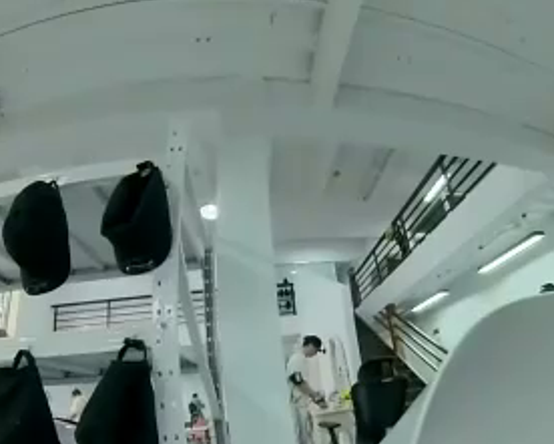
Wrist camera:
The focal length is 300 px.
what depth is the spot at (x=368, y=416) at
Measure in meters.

That's 1.63 meters.

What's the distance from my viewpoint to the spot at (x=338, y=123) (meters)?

The depth is 1.68 meters.

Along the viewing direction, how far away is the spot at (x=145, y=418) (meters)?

About 0.46 meters from the camera.

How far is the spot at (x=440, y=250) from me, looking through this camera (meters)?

Around 3.52 meters.

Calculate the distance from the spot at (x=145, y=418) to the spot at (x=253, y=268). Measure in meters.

The distance is about 0.74 meters.

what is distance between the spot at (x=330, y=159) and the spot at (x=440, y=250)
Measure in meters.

Close to 3.17 meters.

